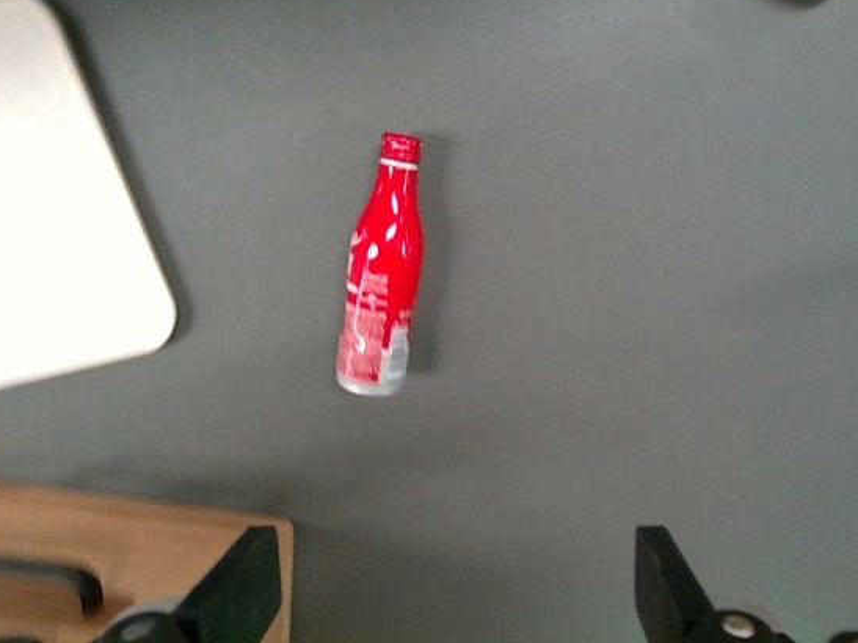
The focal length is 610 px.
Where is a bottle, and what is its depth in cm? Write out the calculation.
Pixel: (385, 243)
Opposite edges: (370, 394), (399, 133)
Size in the image = √((399 − 370)² + (394 − 133)²) = 263 px
Real size ≈ 18.4 cm
Depth = focal length × real size / size in the image = 610 × 18.4 / 263 = 42.7 cm
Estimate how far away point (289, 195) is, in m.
0.450
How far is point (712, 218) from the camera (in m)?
0.455
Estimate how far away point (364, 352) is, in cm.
43.3
